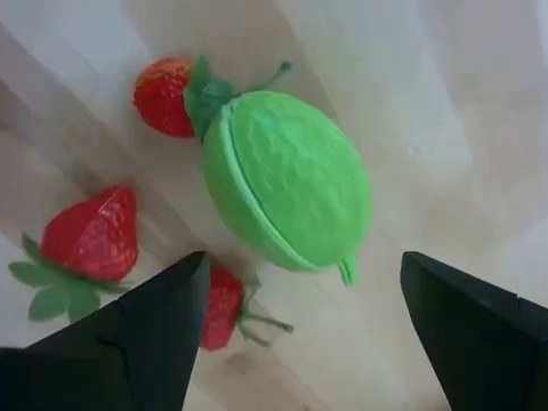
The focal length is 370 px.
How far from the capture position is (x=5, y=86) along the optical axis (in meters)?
0.121

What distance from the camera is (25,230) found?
0.470ft

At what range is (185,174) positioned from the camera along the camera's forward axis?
14.5 cm

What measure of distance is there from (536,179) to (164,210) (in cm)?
17.5

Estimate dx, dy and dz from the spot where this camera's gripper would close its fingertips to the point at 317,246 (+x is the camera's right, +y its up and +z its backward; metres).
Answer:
(0.002, 0.005, -0.012)

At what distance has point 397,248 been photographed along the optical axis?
18.1 centimetres

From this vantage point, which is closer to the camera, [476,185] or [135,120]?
[135,120]

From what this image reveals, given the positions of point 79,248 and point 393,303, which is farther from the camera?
point 393,303

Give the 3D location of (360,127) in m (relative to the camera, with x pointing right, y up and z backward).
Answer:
(0.035, 0.032, -0.150)

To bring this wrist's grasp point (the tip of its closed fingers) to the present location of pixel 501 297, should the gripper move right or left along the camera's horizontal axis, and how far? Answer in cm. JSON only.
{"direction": "right", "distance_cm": 3.5}

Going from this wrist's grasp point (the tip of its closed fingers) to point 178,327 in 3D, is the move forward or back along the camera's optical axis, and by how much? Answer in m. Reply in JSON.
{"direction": "back", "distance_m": 0.029}

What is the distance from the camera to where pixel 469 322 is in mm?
76

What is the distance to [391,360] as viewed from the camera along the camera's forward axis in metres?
0.218

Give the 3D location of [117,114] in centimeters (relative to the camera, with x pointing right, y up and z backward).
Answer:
(-5.5, 3.2, -13.1)

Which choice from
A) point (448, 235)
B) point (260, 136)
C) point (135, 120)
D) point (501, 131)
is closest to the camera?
point (260, 136)

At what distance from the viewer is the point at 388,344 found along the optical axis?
0.691 ft

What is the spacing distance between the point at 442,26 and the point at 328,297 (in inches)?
5.06

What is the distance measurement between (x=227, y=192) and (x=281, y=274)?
75 mm

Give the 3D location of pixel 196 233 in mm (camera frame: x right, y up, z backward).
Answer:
(-32, -12, -157)

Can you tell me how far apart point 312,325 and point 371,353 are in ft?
0.150

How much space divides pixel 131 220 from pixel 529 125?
17.4 cm

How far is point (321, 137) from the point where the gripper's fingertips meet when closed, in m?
0.039

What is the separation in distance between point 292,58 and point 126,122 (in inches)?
2.51

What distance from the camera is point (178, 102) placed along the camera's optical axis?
0.117 meters

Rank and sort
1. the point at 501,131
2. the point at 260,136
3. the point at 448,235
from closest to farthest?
the point at 260,136 < the point at 501,131 < the point at 448,235

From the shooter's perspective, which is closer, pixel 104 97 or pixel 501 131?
pixel 104 97

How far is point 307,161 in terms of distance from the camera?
0.368 ft
